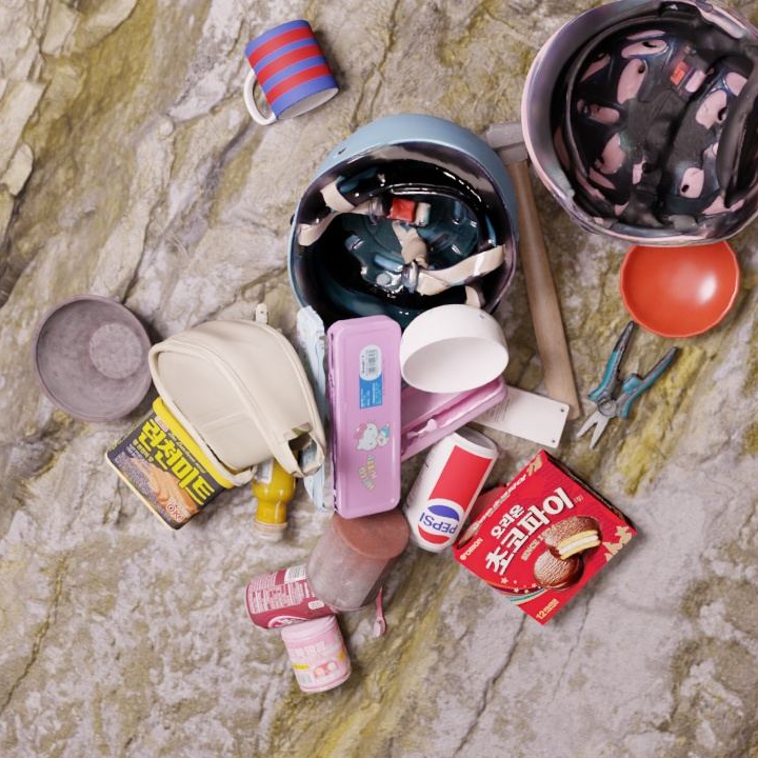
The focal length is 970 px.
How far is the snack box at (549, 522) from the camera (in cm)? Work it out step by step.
Endpoints: (588, 485), (496, 590)
Physical span: about 15.6 cm
Span in the image = sqrt((588 - 496)^2 + (590 - 485)^2) = 140 px
Depth = focal length * physical span / span in the image = 970 * 15.6 / 140 = 108.1 cm
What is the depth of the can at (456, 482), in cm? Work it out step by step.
Endpoints: (475, 430), (417, 545)
Physical span: about 14.4 cm
Span in the image = sqrt((475 - 417)^2 + (545 - 430)^2) = 129 px
Depth = focal length * physical span / span in the image = 970 * 14.4 / 129 = 108.3 cm
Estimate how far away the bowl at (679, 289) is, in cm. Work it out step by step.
Endpoints: (618, 286), (739, 286)
Physical span: about 12.8 cm
Span in the image = 739 - 618 = 121 px
Depth = focal length * physical span / span in the image = 970 * 12.8 / 121 = 102.6 cm
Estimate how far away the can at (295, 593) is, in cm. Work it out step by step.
Endpoints: (254, 623), (330, 607)
Physical span: about 9.2 cm
Span in the image = sqrt((330 - 254)^2 + (623 - 607)^2) = 78 px
Depth = focal length * physical span / span in the image = 970 * 9.2 / 78 = 114.4 cm
